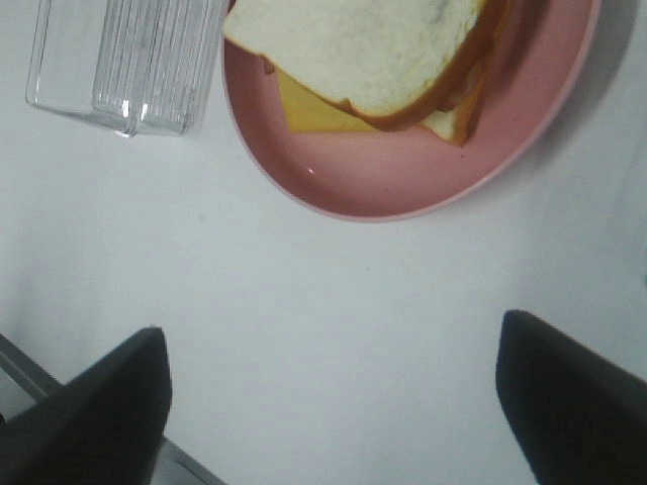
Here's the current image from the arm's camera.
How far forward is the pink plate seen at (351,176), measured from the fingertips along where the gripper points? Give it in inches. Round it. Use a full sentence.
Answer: Along the tool axis, the pink plate seen at (351,176) sits beyond the tool tip by 7in.
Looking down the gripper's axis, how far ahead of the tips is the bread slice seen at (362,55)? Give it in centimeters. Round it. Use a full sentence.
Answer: The approach depth from the fingertips to the bread slice seen at (362,55) is about 14cm.
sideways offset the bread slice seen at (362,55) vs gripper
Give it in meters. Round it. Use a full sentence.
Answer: The lateral move that lines the hand up with the bread slice seen at (362,55) is 0.02m right.
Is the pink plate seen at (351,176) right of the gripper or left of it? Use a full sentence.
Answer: For alignment with the pink plate seen at (351,176), the direction of travel is right.
